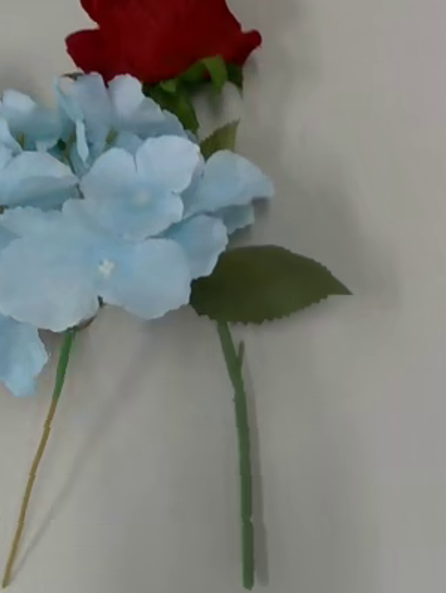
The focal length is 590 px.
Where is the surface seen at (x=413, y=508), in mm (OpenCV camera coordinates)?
(86, 96, 273)

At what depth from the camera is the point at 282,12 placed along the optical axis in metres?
0.276

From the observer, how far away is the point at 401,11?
25.6 cm

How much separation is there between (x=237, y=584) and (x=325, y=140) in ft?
0.737

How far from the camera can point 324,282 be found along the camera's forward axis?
0.272 metres

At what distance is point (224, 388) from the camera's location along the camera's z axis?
0.989ft

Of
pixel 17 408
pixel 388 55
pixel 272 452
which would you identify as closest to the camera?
pixel 388 55

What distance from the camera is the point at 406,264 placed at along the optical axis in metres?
0.265

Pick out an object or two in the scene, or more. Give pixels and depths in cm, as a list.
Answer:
- rose [158, 6]: 24.7 cm

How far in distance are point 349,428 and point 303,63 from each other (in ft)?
0.577

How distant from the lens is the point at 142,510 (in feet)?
1.060

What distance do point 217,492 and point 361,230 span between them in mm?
151

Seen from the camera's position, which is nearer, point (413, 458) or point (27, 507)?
point (413, 458)

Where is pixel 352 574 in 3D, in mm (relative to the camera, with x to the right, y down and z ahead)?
(61, 129, 286)

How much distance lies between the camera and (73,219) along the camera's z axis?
9.16 inches

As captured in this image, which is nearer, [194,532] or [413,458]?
[413,458]

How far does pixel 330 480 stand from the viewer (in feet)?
0.938

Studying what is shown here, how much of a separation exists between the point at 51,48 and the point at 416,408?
27.3 cm
